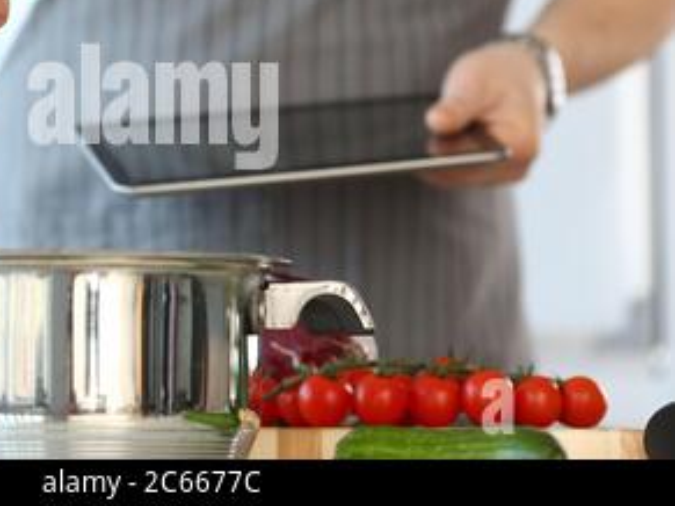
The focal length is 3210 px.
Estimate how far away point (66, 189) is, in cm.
245.8
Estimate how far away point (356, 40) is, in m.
2.513
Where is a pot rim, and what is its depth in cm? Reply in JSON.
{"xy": [73, 263], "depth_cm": 156.7}
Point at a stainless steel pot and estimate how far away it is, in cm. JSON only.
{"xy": [73, 349], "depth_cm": 157.1}
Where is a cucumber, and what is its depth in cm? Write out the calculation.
Pixel: (446, 444)
Endpoints: (339, 444), (562, 449)
Apparent size = √((562 − 339)² + (449 − 444)²) = 223 px
Real size ≈ 12.2 cm
Distance = focal length × real size / apparent size = 3210 × 12.2 / 223 = 175.6 cm
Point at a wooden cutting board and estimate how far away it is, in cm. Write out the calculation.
Pixel: (567, 442)
Endpoints: (256, 442), (641, 442)
Apparent size = 641 − 256 = 385 px
Real size ≈ 21.7 cm
Distance = focal length × real size / apparent size = 3210 × 21.7 / 385 = 180.9 cm
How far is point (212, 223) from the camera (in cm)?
244.2
